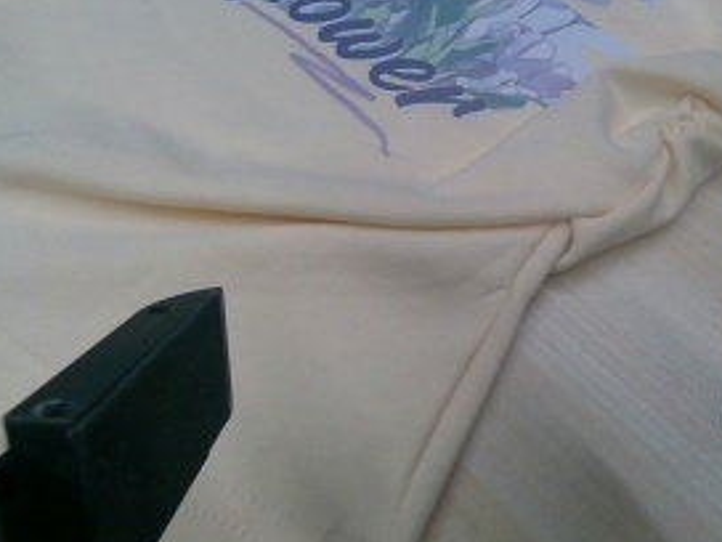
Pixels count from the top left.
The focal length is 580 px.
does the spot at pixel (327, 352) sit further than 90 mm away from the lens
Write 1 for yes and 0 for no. 1
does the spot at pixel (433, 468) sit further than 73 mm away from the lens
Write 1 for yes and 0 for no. 1
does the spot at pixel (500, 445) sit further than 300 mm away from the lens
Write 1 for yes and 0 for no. 0
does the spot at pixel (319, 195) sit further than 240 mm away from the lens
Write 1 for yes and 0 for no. 0
